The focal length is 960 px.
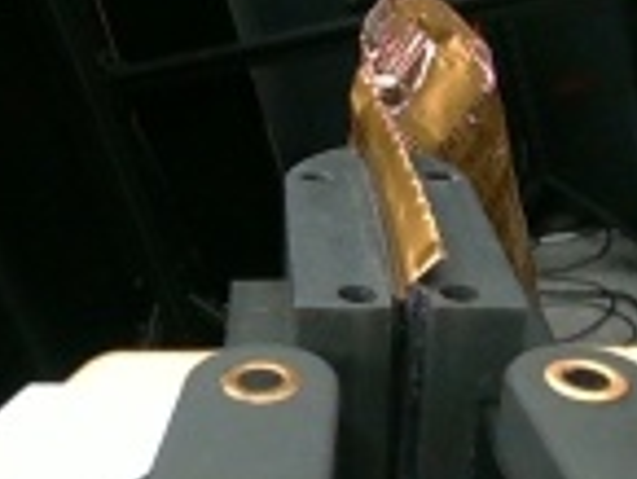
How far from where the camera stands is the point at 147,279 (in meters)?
1.688

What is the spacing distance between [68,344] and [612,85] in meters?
1.037

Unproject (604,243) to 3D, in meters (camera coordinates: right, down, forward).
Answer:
(0.625, 0.008, 2.127)

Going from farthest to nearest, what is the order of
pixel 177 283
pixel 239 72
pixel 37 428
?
pixel 177 283 → pixel 239 72 → pixel 37 428

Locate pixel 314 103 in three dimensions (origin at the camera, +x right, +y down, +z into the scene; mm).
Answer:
(-9, -240, 1670)

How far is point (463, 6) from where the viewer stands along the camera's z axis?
3.966ft

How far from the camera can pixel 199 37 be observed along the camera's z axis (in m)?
1.573

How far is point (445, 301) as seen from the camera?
80 millimetres

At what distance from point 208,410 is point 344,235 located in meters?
0.029

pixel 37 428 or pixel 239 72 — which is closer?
pixel 37 428

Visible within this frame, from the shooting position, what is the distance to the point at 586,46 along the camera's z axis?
1.721 m

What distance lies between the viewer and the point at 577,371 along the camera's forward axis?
0.243 ft

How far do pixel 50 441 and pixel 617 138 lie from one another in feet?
4.326

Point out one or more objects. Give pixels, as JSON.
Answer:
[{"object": "crinkled gold foil", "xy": [428, 116]}]

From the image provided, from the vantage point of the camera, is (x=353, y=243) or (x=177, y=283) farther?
(x=177, y=283)

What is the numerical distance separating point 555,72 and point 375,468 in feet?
6.126

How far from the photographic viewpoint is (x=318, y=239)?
0.091 metres

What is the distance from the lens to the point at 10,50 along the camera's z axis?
59.91 inches
